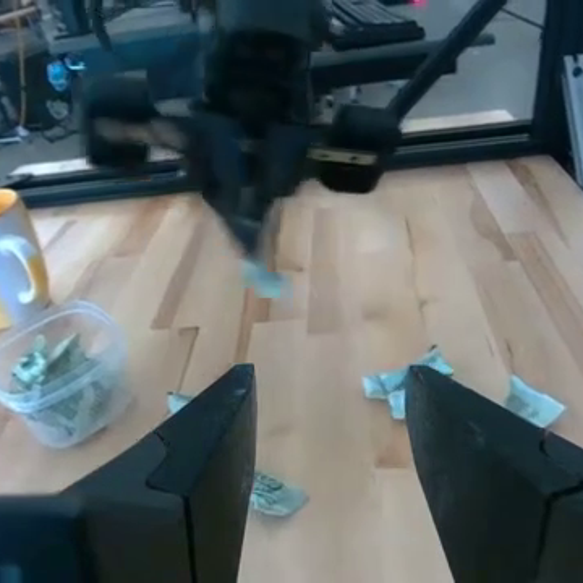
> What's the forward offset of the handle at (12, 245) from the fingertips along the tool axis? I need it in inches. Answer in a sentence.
The remaining forward travel before the fingers are even with the handle at (12, 245) is 12.1 in.
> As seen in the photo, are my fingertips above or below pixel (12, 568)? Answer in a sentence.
The fingertips appear above pixel (12, 568) in the photo.
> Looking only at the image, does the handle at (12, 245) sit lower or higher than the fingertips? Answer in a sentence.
The handle at (12, 245) is higher in the image.
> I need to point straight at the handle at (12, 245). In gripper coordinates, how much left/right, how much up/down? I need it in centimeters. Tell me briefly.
It's 22.8 cm left and 4.8 cm down.
